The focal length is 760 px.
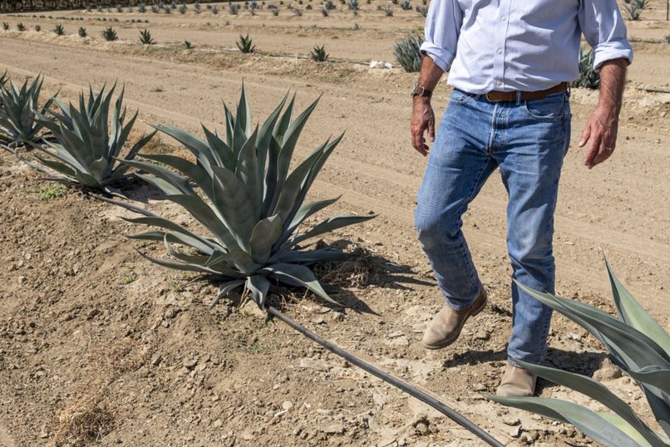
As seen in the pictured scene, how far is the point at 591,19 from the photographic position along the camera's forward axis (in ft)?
8.42

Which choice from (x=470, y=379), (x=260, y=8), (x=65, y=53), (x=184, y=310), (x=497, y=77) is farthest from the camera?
(x=260, y=8)

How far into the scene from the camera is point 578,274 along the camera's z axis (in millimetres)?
4727

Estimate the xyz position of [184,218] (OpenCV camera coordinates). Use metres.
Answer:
(-1.06, -0.03, 5.32)

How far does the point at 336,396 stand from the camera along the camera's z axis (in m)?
3.13

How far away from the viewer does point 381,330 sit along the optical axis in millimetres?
3658

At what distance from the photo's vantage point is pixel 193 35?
27.9 m

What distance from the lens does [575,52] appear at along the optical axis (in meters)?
2.62

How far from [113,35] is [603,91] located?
24.6 meters

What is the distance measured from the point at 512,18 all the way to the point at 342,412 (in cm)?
162

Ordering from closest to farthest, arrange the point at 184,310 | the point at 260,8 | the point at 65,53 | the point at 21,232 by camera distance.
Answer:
the point at 184,310 → the point at 21,232 → the point at 65,53 → the point at 260,8

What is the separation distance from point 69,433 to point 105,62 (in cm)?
1644

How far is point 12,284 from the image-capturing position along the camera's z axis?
4.89m

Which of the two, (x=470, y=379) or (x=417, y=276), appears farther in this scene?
(x=417, y=276)

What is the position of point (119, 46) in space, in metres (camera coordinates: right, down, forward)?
(-6.34, -5.19, 21.97)

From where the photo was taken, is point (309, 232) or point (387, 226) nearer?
point (309, 232)

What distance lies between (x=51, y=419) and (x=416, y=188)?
4.04 m

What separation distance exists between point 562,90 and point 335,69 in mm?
10855

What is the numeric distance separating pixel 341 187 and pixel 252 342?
334 cm

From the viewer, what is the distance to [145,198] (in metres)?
6.01

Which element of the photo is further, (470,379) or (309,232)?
(309,232)

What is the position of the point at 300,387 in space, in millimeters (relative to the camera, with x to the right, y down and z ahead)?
(-148, 692, 3231)

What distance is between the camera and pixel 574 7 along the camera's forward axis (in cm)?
258
